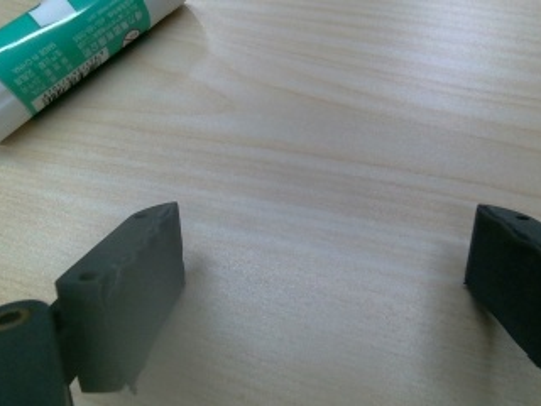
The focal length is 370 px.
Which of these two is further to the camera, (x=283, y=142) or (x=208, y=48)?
(x=208, y=48)

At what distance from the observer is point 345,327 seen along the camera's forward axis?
3.82 inches

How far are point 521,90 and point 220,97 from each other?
114 mm

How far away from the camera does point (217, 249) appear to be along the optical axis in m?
0.110

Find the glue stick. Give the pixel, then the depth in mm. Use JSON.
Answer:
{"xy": [46, 65], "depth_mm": 125}

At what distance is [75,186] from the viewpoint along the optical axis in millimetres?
122

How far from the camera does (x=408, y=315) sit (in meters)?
0.097

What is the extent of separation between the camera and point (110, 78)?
14.5 cm

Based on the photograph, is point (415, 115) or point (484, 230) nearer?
point (484, 230)

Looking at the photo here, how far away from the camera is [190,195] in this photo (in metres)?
0.119

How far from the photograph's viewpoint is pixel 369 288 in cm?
10.2

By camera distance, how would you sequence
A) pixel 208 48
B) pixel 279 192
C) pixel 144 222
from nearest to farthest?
pixel 144 222 → pixel 279 192 → pixel 208 48

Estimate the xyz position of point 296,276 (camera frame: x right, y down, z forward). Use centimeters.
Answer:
(0.8, 2.1, 10.4)

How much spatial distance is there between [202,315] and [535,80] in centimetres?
14.8

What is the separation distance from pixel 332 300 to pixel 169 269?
4.6 centimetres

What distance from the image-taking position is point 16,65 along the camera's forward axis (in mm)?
120

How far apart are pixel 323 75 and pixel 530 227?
94mm

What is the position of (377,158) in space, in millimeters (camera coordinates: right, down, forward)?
(36, -15, 122)
